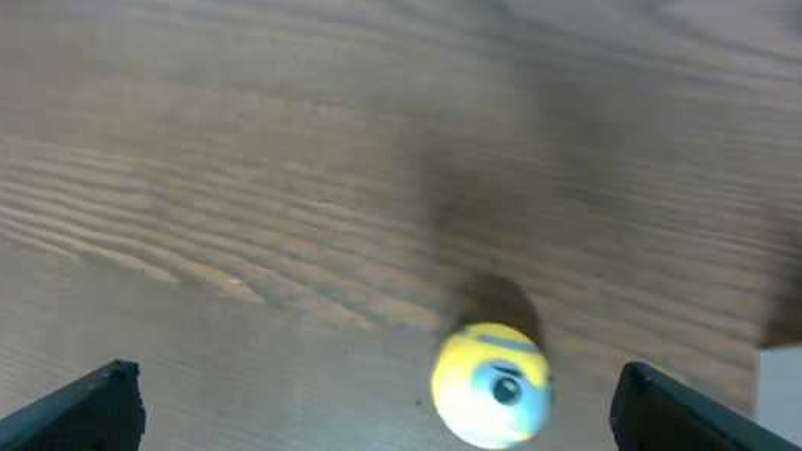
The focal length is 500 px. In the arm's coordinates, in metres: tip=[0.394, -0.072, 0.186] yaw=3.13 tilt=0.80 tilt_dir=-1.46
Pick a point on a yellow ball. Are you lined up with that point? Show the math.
Yellow ball: pixel (491, 374)
Going straight down, the gripper lands at: (411, 390)
Gap right in the picture ~ 0.039 m
Gap up in the picture ~ 0.007 m
Picture right, in the arm's axes = (cos(yaw), sin(yaw)) = (cos(3.13), sin(3.13)) = (-1.000, 0.012)
Picture up, in the arm's axes = (-sin(yaw), cos(yaw)) = (-0.012, -1.000)
Move = gap right * picture right + gap up * picture up = 0.039 * (-1.000, 0.012) + 0.007 * (-0.012, -1.000) = (-0.039, -0.007) m
New position = tip + move = (0.394, -0.072) + (-0.039, -0.007) = (0.355, -0.079) m
Distance to move = sqrt((-0.039)**2 + (-0.007)**2) = 0.040 m
Lined up (within 0.02 m)? 0.040 >= 0.02, so no
